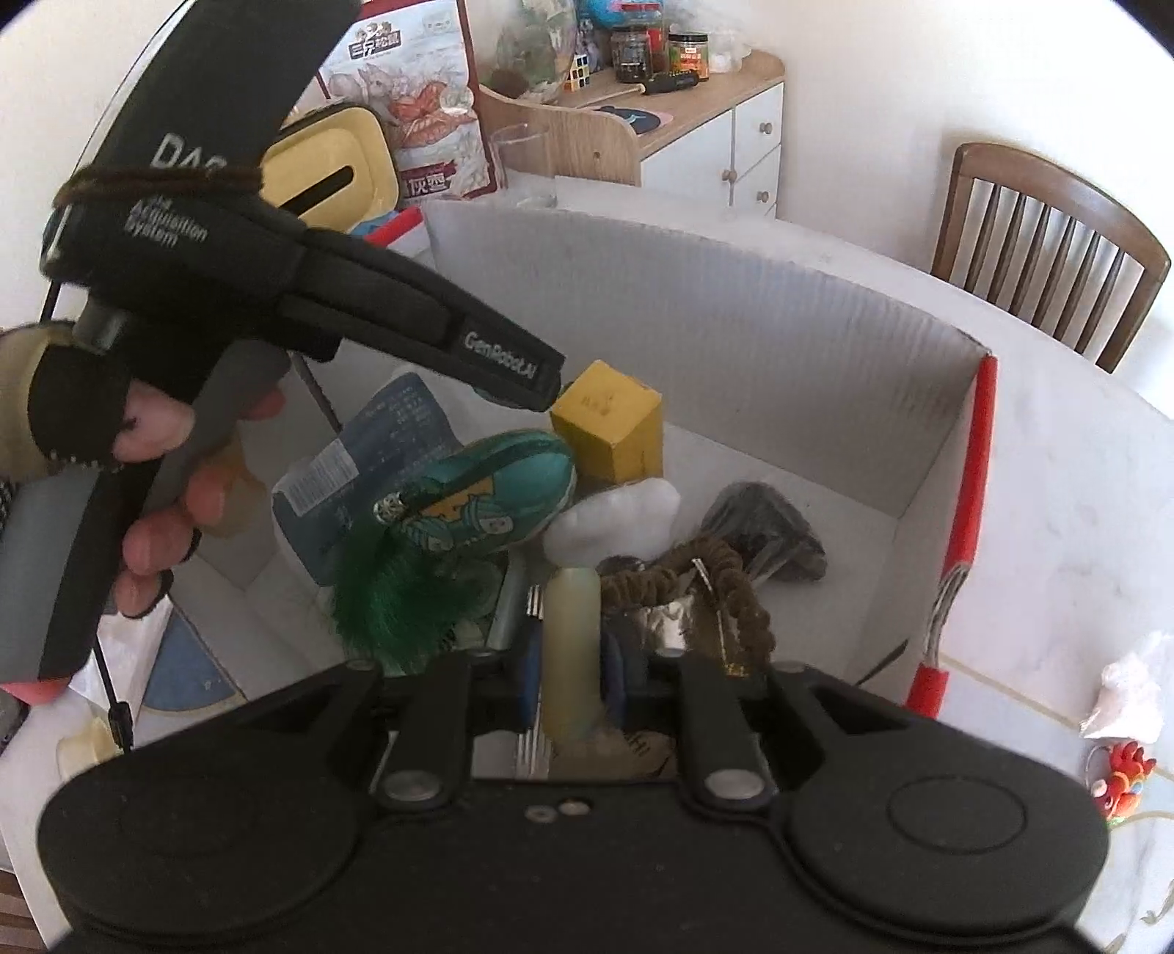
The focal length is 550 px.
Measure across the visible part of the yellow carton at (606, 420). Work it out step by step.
Actual size ≈ 4.8 cm
Edges: (600, 361), (614, 485)
Size in pixels = √((614 − 600)² + (485 − 361)²) = 125 px
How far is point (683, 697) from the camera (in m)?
0.080
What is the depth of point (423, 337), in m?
0.106
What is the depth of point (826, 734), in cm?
6.4
